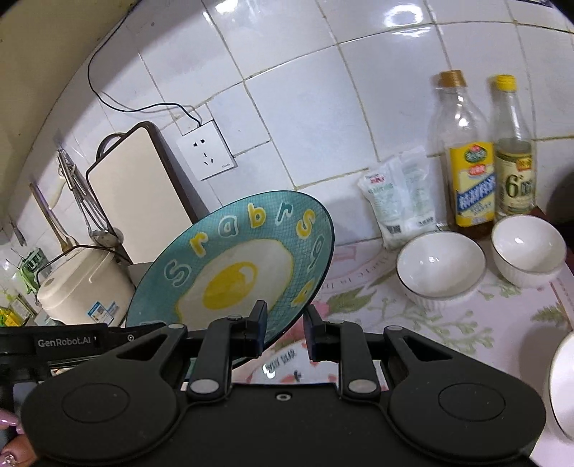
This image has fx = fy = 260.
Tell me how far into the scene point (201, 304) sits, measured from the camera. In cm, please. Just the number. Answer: 20.9
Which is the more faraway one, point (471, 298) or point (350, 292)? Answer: point (350, 292)
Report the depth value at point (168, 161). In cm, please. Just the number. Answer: 45.5
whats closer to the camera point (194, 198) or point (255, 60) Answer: point (255, 60)
